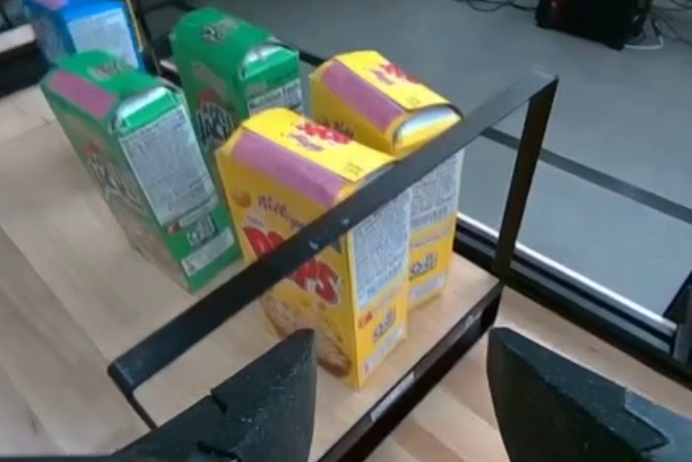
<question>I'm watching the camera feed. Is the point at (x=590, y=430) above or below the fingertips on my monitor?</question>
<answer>below</answer>
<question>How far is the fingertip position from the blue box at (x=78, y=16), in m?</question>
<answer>around 0.334 m</answer>
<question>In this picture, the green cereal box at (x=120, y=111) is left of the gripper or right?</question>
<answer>left</answer>
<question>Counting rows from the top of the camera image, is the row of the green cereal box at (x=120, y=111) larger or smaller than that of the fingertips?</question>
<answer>smaller</answer>
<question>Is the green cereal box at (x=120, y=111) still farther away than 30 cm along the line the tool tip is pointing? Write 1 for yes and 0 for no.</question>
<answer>0</answer>
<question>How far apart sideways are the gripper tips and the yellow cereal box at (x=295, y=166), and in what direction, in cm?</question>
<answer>left 3.5 cm</answer>
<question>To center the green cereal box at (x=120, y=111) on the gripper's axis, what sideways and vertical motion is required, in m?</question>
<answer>left 0.119 m, then up 0.038 m</answer>
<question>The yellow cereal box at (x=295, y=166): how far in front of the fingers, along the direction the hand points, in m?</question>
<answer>around 0.097 m</answer>
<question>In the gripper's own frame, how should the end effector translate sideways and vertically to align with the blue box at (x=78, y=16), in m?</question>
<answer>left 0.190 m, then up 0.088 m</answer>
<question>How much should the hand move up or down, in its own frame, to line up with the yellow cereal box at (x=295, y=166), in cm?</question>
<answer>up 2.1 cm</answer>
